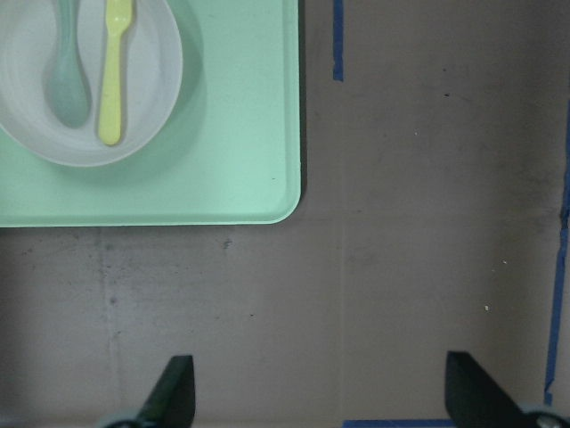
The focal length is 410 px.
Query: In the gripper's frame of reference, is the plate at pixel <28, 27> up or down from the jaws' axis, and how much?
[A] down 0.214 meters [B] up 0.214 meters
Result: [B]
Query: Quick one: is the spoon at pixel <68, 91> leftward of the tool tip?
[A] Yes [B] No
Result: [A]
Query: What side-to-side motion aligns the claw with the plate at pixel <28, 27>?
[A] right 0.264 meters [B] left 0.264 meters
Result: [B]
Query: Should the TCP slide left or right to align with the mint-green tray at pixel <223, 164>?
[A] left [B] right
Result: [A]
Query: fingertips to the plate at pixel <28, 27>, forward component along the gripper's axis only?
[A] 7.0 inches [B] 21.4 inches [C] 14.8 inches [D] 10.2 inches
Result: [D]
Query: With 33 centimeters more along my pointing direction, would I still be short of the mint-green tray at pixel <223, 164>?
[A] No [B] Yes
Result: [A]
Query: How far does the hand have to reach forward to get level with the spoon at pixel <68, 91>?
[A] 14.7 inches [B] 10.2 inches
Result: [B]
